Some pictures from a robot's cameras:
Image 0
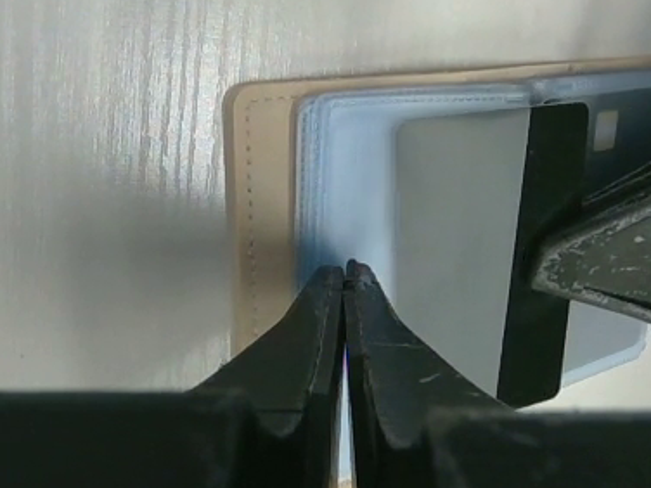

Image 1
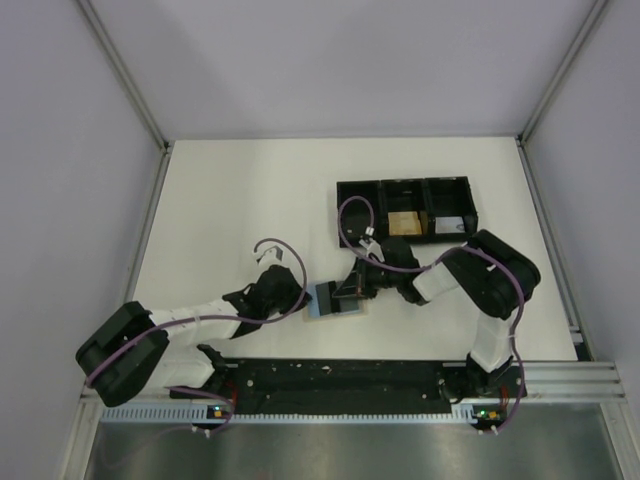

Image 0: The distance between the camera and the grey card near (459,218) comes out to 16.7 centimeters.
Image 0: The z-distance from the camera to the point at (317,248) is 14.9 centimeters.
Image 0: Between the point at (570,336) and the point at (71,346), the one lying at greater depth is the point at (570,336).
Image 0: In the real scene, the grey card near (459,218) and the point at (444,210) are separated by 0.6 centimeters, point to point.
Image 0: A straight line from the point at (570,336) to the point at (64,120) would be 15.5 centimeters long.
